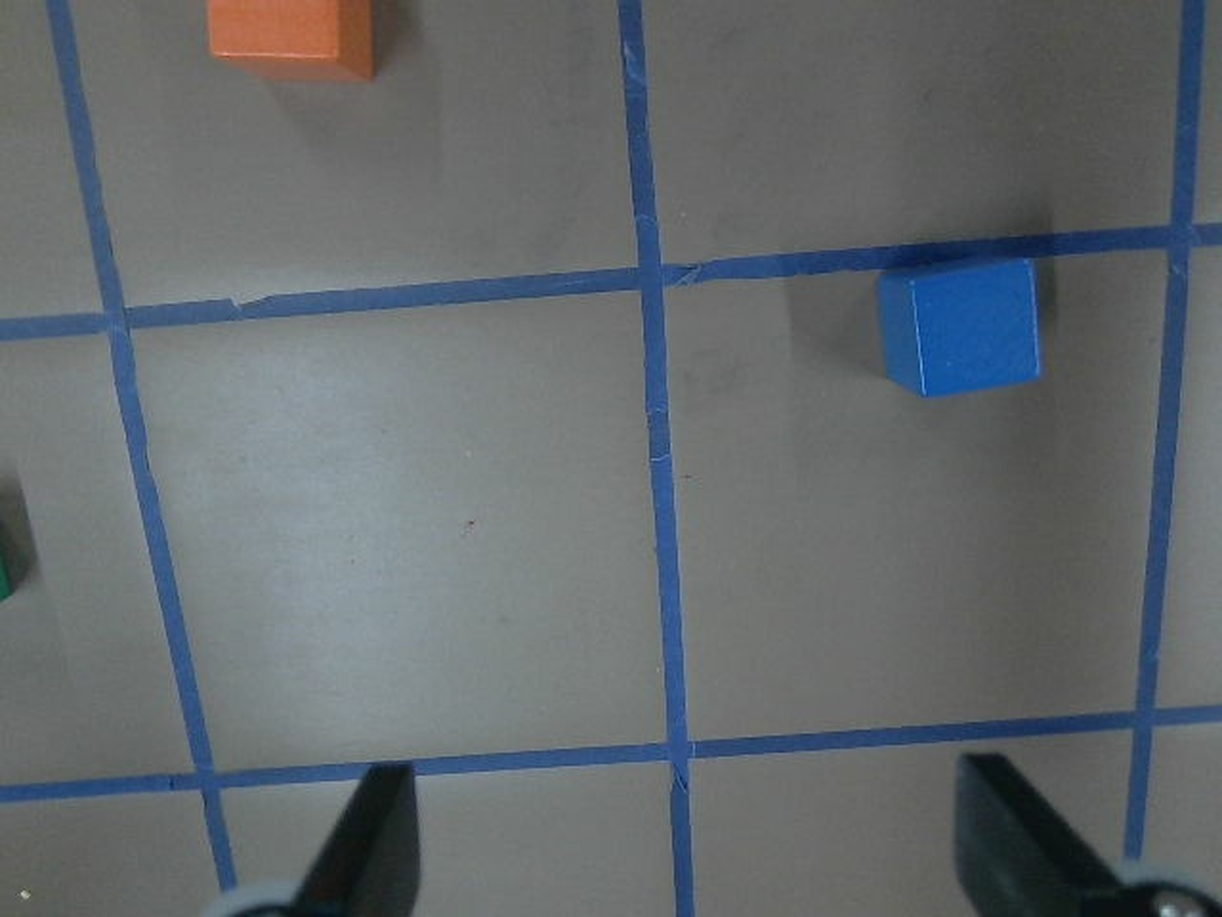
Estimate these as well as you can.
Grasp planning: width of the blue block at [961, 333]? I need it in inches. -> 2.4 in.
